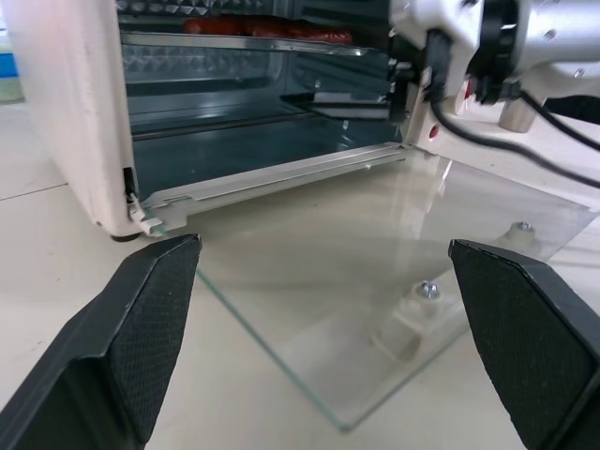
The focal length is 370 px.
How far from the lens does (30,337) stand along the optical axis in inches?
7.09

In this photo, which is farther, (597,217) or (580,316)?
(597,217)

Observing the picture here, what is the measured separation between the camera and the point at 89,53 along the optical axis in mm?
163

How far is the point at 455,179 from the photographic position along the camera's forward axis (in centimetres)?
38.5

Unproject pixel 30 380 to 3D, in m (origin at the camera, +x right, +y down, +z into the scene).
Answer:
(-0.040, 0.023, 0.055)

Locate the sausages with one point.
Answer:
(272,28)

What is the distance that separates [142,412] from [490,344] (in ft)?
0.236

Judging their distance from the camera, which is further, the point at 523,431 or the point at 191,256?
the point at 191,256

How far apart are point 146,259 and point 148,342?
1.8 cm

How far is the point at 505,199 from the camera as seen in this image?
357 millimetres

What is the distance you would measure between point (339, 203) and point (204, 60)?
22.8cm

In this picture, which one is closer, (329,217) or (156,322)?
(156,322)

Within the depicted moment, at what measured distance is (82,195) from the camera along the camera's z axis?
0.792 ft

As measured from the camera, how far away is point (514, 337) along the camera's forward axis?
0.073 metres

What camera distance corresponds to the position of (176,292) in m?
0.082

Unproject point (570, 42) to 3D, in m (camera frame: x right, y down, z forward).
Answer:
(0.153, -0.104, 0.207)

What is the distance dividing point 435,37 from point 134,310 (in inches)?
8.11

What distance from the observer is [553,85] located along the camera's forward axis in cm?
22.6
